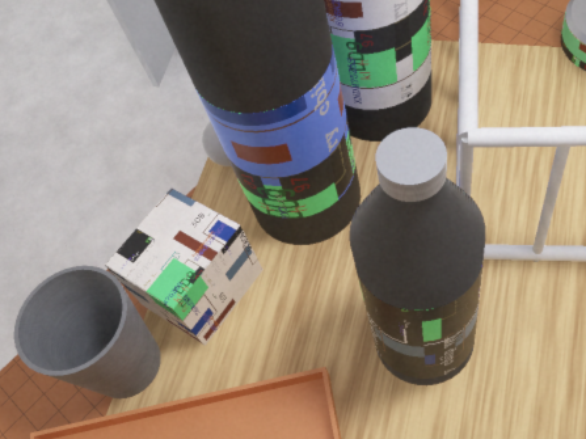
(1) For this image, determine the depth of the bottle at x=418, y=260.
Solution: 306 mm
(2) How much distance separates the camera from the surface at x=39, y=55?
Solution: 1739 mm
(3) So is the cup at x=83, y=329 further from the camera than 220 mm, would you say? Reply YES or NO.
Solution: YES
(4) closer one? the box at x=186, y=265 / the surface at x=425, y=317
Solution: the surface at x=425, y=317
(5) Would you say the surface at x=222, y=155 or the surface at x=379, y=278 is farther from the camera?
Solution: the surface at x=222, y=155
(6) If I'm looking through this camera, how far away is the surface at x=366, y=36?
Solution: 457 mm
(7) Taking depth into account, what's the distance between the cup at x=83, y=329 and the surface at x=39, y=55?
Solution: 1443 mm
